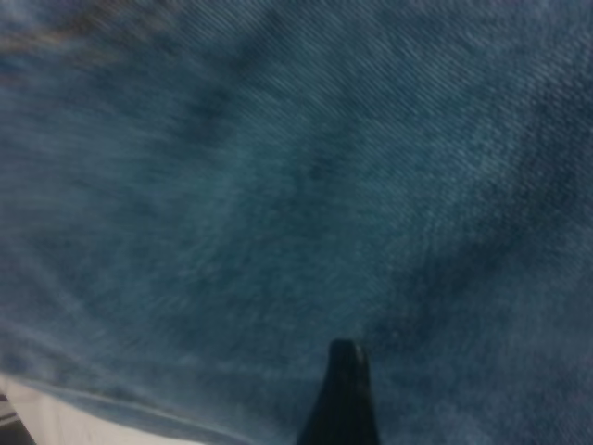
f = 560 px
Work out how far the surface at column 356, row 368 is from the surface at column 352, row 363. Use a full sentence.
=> The straight-line distance between the surface at column 356, row 368 and the surface at column 352, row 363 is 0.2 cm.
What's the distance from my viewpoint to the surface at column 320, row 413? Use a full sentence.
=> From the lens, the surface at column 320, row 413 is about 9.4 cm away.
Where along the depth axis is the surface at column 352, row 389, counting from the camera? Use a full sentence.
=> The surface at column 352, row 389 lies at roughly 10.1 cm from the camera.
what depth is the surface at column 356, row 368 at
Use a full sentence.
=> Relative to the camera, the surface at column 356, row 368 sits at a depth of 11.0 cm.
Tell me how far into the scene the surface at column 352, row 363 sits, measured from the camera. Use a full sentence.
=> From where the picture was taken, the surface at column 352, row 363 is about 11.2 cm away.
